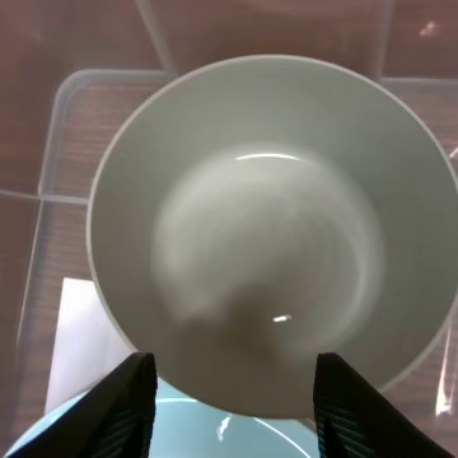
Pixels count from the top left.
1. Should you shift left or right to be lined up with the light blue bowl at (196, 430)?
Easy: left.
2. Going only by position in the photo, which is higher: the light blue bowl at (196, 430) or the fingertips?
In the photo, the fingertips appear higher than the light blue bowl at (196, 430).
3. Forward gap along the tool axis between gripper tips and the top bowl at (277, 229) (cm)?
Roughly 10.9 cm.
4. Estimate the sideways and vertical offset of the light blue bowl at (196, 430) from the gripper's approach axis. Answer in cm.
Move 1.5 cm left and 10.1 cm down.
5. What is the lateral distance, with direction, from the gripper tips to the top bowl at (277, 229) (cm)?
2.3 cm right, more or less.
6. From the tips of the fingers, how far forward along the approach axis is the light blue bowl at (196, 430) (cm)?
I'd say 6.8 cm.
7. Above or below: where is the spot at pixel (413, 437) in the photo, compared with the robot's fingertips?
The spot at pixel (413, 437) appears below the robot's fingertips in the photo.
